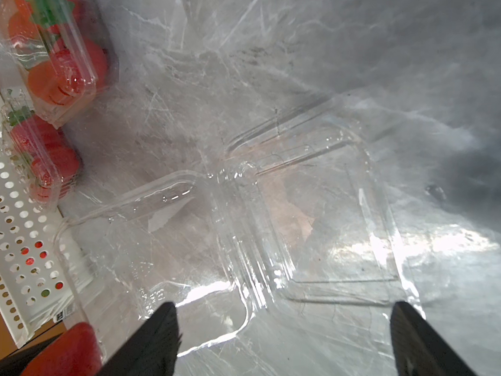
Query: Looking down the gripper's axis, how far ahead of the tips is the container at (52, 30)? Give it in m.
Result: 0.151 metres
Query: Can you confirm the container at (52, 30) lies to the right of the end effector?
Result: no
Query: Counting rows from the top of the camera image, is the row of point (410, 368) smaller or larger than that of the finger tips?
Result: larger
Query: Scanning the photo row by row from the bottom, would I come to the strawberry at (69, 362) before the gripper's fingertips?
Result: yes
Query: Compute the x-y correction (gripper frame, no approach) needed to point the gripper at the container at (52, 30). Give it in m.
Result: left 0.163 metres; up 0.068 metres
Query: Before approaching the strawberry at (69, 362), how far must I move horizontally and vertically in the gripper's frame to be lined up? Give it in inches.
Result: left 4.4 inches; down 2.7 inches
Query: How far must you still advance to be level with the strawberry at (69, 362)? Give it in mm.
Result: 25 millimetres
